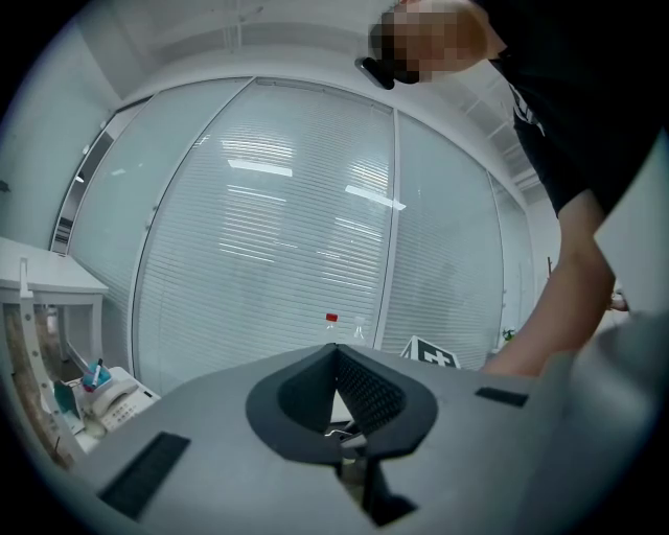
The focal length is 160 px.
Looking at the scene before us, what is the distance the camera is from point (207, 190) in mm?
549

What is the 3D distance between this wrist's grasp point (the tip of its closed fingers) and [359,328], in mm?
389

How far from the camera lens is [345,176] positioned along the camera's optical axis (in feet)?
2.295

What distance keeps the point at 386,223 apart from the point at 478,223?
853 mm

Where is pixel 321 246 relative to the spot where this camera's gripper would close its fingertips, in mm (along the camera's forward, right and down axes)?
(524, -64, -143)

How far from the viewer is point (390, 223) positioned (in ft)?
2.348

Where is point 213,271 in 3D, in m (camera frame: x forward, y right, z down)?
(0.529, -0.476, 0.012)

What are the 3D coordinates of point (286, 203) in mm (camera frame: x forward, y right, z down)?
(623, -204, -275)

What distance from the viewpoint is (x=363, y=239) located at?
67.6 centimetres

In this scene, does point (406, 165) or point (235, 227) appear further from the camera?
point (406, 165)

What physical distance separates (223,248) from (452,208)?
127.8cm

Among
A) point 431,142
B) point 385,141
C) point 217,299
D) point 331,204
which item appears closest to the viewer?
point 217,299

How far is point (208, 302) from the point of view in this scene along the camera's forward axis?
0.511m

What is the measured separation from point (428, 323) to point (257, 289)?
2.621 ft

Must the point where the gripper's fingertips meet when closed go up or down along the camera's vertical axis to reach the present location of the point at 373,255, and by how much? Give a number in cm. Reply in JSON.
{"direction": "up", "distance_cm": 10.9}

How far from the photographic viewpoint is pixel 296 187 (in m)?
0.640

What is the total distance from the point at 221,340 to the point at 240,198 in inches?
23.22

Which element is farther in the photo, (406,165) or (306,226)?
(406,165)

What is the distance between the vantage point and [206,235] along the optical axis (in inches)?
21.01

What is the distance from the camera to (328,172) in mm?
683

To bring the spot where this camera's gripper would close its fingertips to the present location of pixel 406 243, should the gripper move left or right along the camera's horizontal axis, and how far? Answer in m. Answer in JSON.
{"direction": "right", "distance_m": 0.337}

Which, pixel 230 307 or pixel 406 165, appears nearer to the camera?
pixel 230 307

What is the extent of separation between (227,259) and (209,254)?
8.4 cm

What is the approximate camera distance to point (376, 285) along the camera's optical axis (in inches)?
26.11

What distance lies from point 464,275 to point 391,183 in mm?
699

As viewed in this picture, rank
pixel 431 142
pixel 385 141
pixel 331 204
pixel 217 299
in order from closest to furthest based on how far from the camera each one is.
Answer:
pixel 217 299
pixel 331 204
pixel 385 141
pixel 431 142

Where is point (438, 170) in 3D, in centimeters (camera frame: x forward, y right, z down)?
(87.7, 71.8, -67.8)
